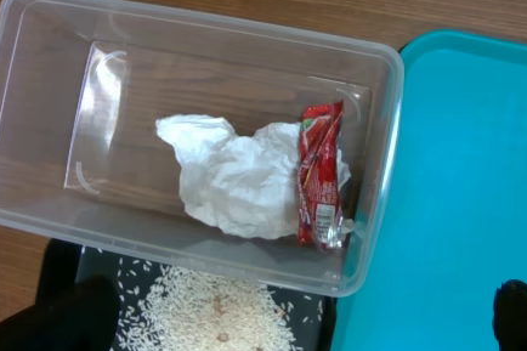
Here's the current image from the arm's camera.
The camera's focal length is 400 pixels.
Relative to my fingers, the red wrapper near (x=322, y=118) is on my right.
The red wrapper sits 359 millimeters from the camera.
